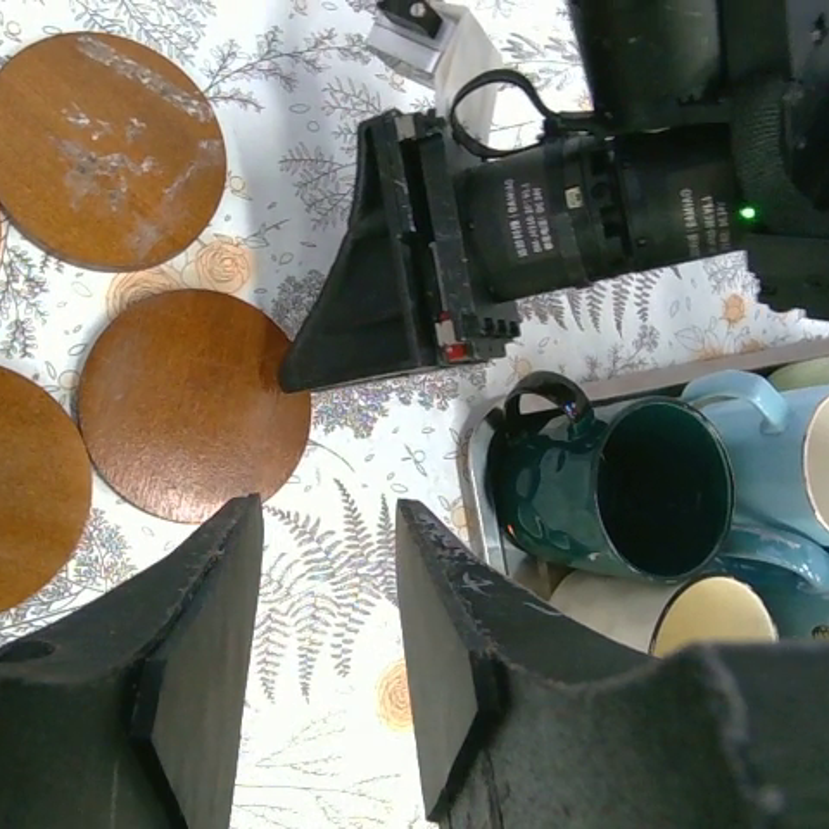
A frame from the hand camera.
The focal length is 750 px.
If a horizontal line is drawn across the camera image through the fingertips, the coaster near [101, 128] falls above it.
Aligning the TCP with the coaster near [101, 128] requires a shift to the left.
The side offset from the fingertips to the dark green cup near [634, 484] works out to 17.0 centimeters to the right.
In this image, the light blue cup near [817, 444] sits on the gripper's right.
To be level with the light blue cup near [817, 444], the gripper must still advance 15.0 centimeters.
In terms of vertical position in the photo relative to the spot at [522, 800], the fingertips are further up.
